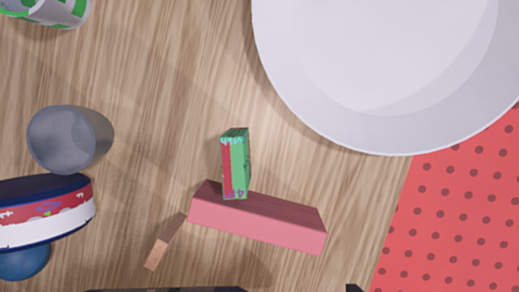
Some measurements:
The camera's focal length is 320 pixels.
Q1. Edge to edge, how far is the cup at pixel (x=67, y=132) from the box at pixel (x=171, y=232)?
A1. 7.2 cm

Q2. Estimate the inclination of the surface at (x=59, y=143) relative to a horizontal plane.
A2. 78 degrees

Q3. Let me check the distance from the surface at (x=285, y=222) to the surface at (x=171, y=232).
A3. 8.6 cm

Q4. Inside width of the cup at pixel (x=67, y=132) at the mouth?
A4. 4.5 cm

